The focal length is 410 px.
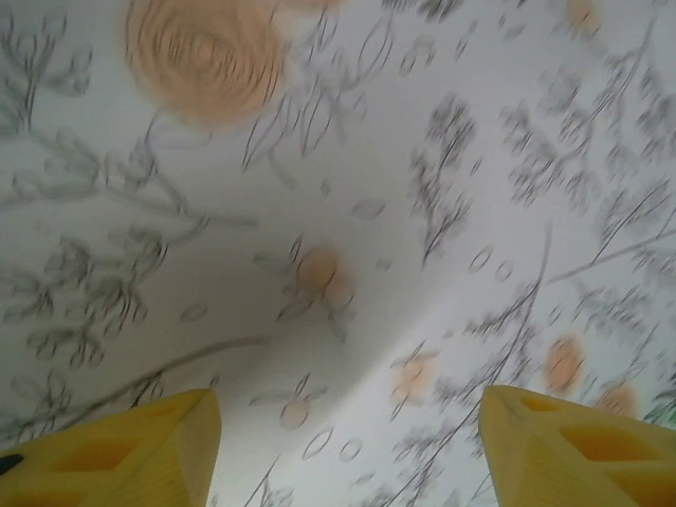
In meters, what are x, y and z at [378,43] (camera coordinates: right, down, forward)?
(0.012, -0.063, 0.123)

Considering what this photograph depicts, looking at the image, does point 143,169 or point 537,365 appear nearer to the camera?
point 143,169

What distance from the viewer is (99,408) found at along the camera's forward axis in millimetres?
102

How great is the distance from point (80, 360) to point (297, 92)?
89 millimetres

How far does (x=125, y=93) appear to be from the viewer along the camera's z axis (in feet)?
0.330

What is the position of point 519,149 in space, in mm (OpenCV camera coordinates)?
(64, -37, 144)

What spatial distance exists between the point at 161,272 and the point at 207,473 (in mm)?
49

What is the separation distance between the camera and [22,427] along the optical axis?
0.316 feet

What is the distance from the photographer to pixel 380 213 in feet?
0.414

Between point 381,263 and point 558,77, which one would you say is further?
point 558,77

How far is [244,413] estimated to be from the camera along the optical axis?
11.4cm

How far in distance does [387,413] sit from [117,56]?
0.124m

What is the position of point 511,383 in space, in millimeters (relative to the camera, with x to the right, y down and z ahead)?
(63, 47, 148)

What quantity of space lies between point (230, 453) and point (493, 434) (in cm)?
7.1

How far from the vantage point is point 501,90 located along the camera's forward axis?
0.460 ft

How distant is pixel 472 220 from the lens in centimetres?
13.8

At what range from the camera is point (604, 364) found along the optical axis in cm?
16.4

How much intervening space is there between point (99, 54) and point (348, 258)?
8.2 centimetres

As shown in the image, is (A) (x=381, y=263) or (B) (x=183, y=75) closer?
(B) (x=183, y=75)

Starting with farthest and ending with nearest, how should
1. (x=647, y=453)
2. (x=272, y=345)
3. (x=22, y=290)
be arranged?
(x=272, y=345) → (x=22, y=290) → (x=647, y=453)

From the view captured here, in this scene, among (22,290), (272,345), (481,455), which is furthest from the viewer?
(481,455)

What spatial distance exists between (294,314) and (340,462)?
1.91 inches

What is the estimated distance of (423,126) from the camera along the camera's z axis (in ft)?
0.427
